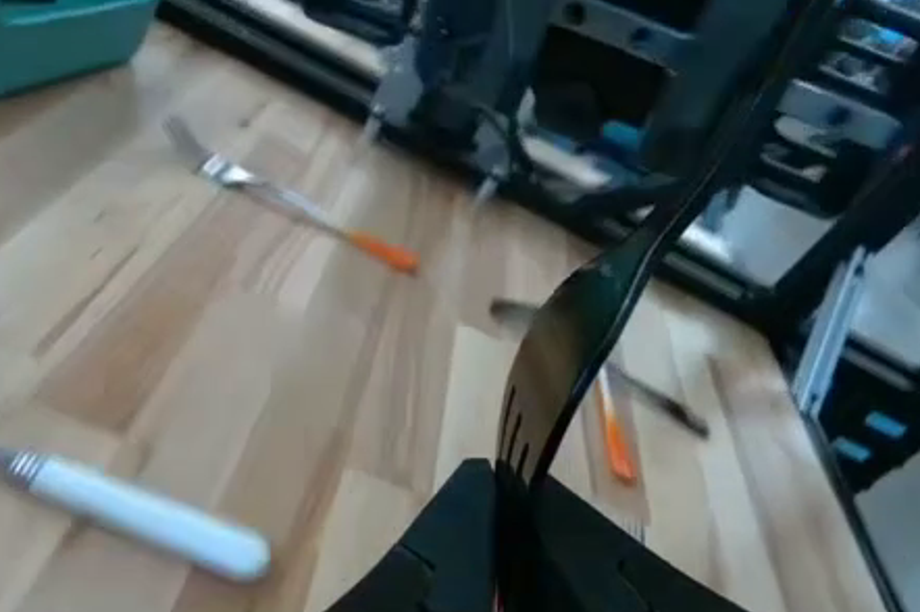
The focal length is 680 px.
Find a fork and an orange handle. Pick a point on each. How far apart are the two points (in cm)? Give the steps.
Fork: pixel (217, 169), depth ≈ 42.0 cm
Orange handle: pixel (392, 255), depth ≈ 44.2 cm
Offset across the image ≈ 11.9 cm
Depth offset = 44.2 - 42.0 = 2.2 cm
Distance = √(offset across the image² + depth offset²) = √(11.9² + 2.2²) = 12.1 cm
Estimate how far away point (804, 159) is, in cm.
21.7
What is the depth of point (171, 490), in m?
0.261
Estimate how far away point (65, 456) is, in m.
0.249
